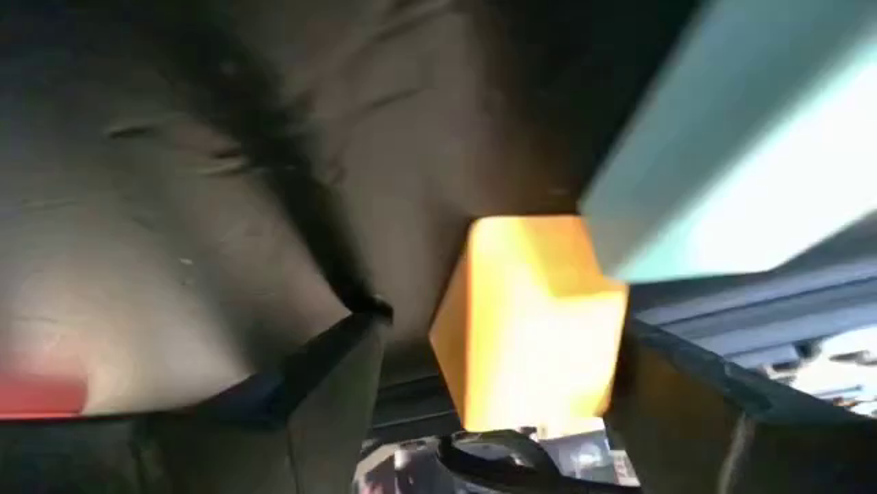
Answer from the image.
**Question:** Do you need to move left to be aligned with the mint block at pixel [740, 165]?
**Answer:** No

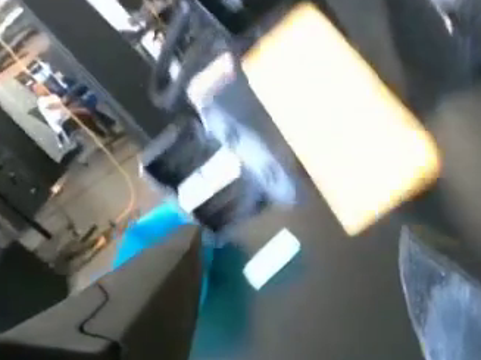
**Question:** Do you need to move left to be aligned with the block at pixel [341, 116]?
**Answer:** No

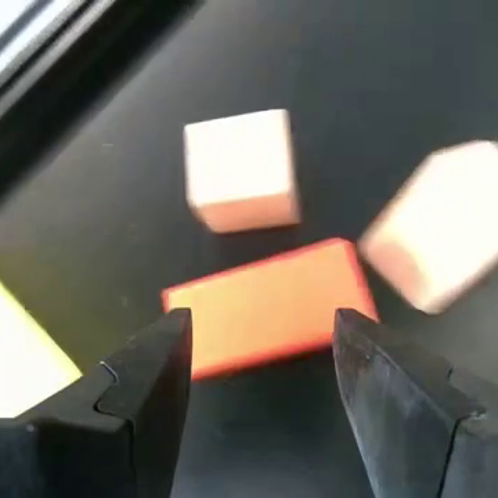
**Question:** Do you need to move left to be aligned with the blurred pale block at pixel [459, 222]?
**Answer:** No

